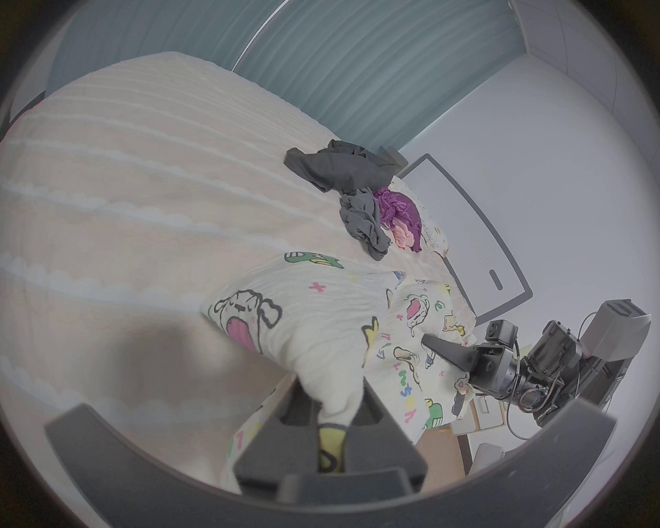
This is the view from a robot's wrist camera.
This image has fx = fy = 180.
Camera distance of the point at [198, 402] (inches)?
Roughly 3.2 in
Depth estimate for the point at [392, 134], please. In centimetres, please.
Roughly 148.7 cm
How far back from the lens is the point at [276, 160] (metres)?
Roughly 0.318 m
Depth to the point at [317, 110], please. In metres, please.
Roughly 1.135 m
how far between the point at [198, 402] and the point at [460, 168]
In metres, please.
Roughly 1.847 m
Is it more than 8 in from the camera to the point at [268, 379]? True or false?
False
